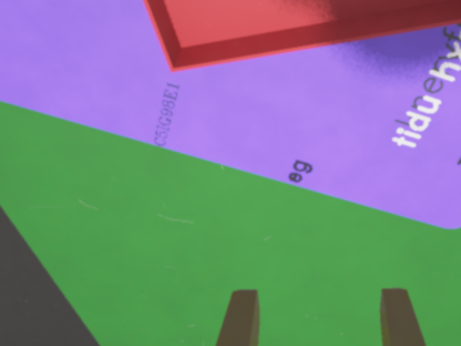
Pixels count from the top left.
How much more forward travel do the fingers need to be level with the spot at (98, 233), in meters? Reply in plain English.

Moving straight along its axis, the tool tip reaches the level of the spot at (98, 233) after 0.310 m.

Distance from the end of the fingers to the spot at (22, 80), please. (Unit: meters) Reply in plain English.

Right now, the spot at (22, 80) is 0.382 m from the gripper tips.

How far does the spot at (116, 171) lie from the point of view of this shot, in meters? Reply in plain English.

From where the picture was taken, the spot at (116, 171) is about 0.487 m away.

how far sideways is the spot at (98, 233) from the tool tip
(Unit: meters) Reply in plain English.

I need to move sideways to line up with the spot at (98, 233), and the move is 0.192 m left.

